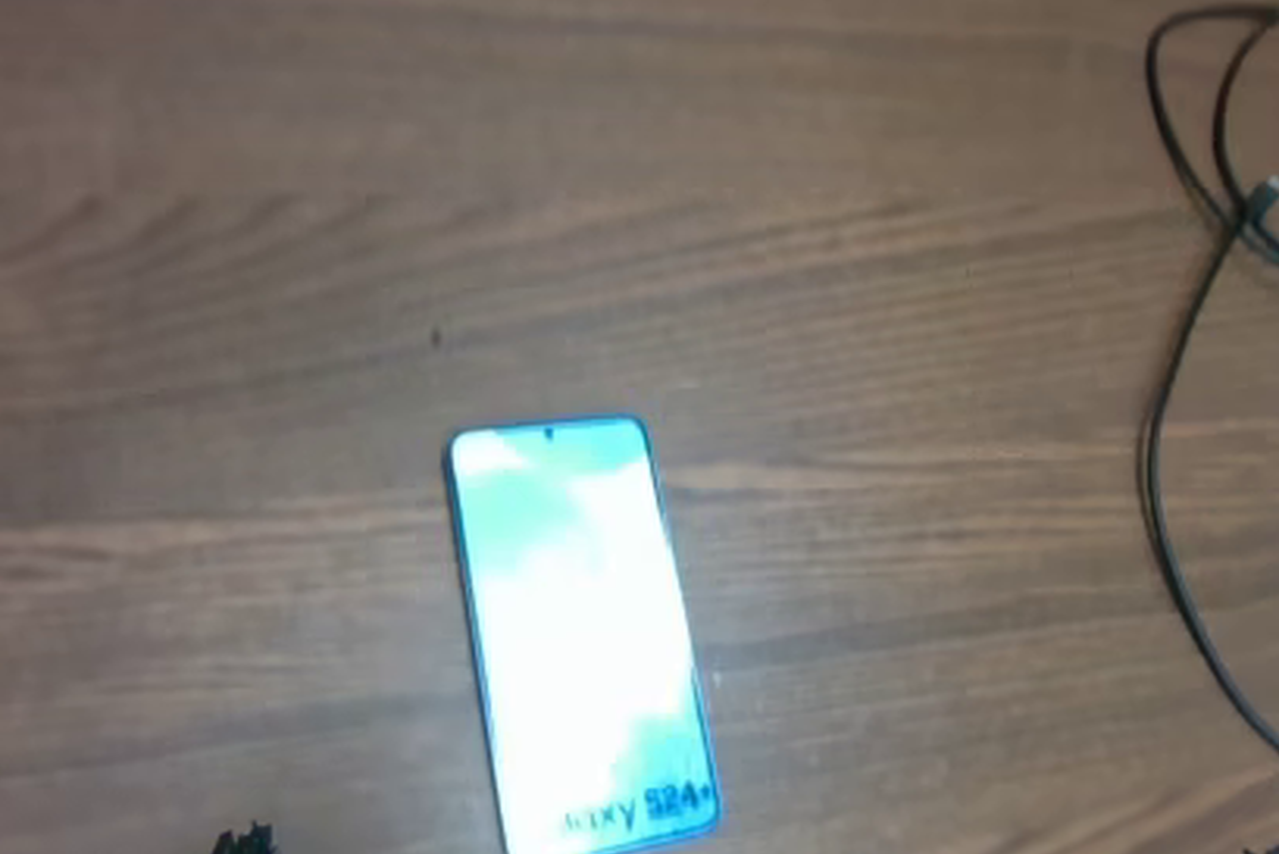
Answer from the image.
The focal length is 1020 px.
the phone_width (cm): 7.5
the phone real-world length (cm): 15.7
the phone camera distance (cm): 35.5
